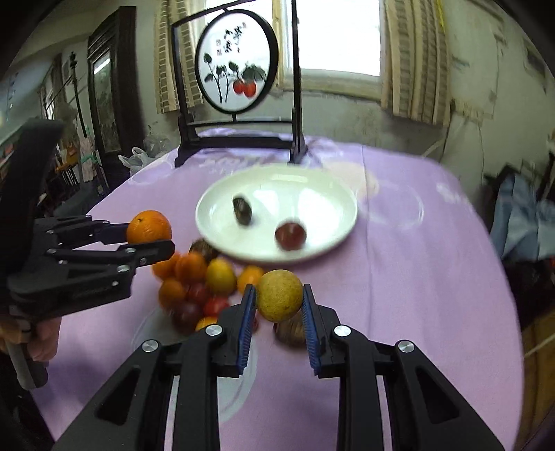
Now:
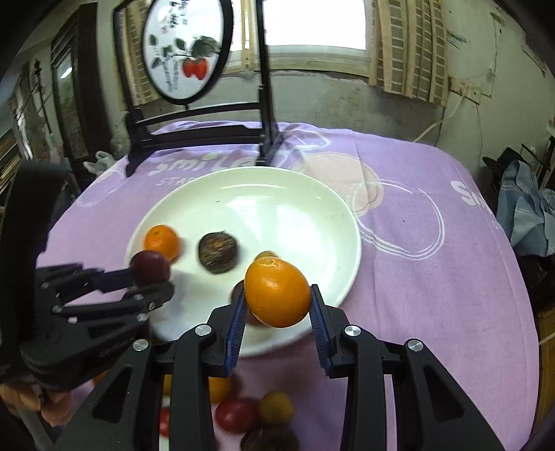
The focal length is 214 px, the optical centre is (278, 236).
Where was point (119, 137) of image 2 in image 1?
[152, 137]
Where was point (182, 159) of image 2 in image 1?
[227, 157]
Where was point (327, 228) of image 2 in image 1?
[336, 206]
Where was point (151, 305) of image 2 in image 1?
moved
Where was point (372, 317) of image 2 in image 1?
[365, 258]
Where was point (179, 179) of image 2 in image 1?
[228, 171]
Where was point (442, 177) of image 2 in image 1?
[430, 182]
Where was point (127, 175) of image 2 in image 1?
[176, 166]
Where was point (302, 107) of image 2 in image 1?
[323, 124]
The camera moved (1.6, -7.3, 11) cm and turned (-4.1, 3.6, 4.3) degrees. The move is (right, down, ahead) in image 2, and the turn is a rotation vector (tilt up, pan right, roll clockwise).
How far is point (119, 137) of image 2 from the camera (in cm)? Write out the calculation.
Same point in image 1: (152, 137)
Lens distortion: too large to triangulate
Estimated depth: about 108.9 cm
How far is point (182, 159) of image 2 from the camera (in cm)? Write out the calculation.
Same point in image 1: (227, 157)
Lens distortion: too large to triangulate
Estimated depth: about 40.0 cm
